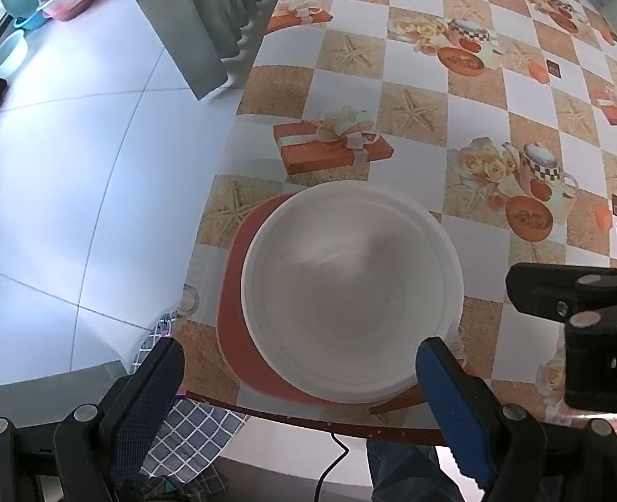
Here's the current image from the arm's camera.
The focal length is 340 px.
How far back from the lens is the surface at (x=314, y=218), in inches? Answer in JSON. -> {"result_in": 8.8}
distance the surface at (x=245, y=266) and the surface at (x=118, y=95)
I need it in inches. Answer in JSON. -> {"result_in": 46.1}
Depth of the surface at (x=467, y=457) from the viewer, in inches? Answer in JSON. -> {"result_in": 2.7}
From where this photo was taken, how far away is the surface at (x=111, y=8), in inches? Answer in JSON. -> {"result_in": 45.2}
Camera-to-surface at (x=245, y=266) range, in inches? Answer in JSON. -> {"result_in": 7.9}
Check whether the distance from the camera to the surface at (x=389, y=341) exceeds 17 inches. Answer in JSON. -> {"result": false}
